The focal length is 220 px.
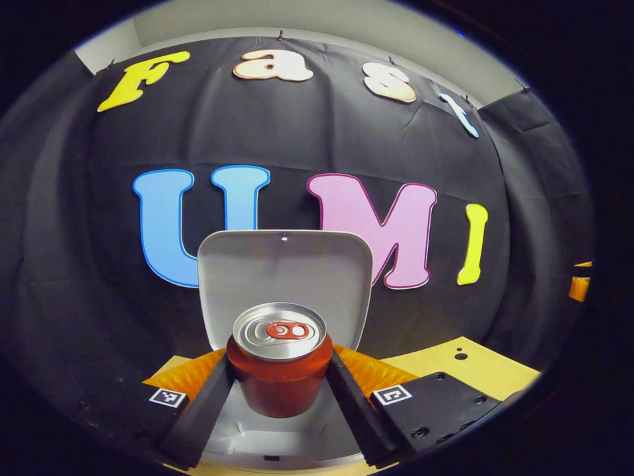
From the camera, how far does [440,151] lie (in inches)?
20.49

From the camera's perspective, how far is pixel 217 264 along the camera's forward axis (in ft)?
0.67

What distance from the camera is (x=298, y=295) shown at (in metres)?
0.23

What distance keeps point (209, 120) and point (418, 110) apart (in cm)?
62.1

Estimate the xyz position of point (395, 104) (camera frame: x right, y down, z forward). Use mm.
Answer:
(268, -464, 498)

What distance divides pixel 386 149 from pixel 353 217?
23.6 centimetres

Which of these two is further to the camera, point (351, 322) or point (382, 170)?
point (382, 170)

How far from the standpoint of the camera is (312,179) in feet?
1.48

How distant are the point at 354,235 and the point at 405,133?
48.8cm

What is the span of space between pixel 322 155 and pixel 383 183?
0.17 m

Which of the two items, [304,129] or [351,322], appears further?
[304,129]

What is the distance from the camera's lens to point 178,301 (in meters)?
0.41

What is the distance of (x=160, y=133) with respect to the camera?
355 millimetres

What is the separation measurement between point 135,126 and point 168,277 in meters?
0.48

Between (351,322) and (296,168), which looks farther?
(296,168)

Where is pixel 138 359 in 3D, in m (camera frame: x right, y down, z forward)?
(-0.569, 0.469, 0.394)

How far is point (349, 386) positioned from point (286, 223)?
0.40 meters

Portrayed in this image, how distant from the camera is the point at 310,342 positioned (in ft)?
0.34

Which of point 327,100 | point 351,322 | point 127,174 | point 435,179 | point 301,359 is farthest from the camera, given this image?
point 435,179

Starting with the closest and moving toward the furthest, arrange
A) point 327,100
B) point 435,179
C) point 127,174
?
1. point 127,174
2. point 327,100
3. point 435,179

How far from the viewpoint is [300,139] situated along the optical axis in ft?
1.45

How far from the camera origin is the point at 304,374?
0.301 feet

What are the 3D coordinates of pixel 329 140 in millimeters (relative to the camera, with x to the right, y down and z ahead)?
(40, -264, 458)
